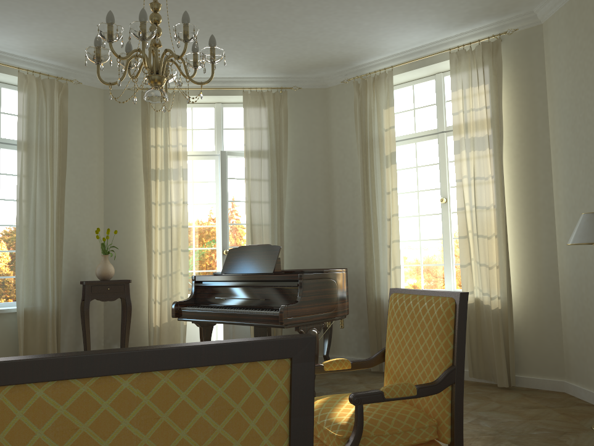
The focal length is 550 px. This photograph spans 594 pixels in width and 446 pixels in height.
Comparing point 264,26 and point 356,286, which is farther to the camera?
point 356,286

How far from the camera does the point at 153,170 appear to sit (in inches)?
262

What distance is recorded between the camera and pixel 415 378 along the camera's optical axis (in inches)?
104

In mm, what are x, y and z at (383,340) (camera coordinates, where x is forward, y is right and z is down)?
(6114, 974, 1309)

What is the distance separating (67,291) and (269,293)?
2844 mm

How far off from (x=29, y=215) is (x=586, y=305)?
5568 millimetres

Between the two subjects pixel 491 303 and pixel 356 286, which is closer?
pixel 491 303

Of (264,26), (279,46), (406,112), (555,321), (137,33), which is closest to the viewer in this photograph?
(137,33)

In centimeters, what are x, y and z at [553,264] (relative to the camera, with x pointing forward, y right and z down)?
(511, 241, 39)

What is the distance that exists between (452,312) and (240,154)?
16.2ft

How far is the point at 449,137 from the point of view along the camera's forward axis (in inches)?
244

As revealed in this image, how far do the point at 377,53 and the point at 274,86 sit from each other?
145 cm

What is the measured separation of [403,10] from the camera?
203 inches

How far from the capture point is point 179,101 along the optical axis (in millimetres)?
6746

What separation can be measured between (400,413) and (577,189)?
10.7 feet

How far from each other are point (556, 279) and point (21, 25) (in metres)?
5.63

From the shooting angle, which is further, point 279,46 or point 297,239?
point 297,239

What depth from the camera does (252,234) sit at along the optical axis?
6.58 meters

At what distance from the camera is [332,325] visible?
6.31 meters

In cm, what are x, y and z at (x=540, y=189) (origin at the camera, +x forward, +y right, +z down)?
(522, 234, -32)

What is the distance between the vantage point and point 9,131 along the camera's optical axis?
6307 mm

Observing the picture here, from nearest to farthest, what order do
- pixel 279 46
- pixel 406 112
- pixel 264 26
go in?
pixel 264 26 → pixel 279 46 → pixel 406 112

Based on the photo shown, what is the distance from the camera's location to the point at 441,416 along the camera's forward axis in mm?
2432
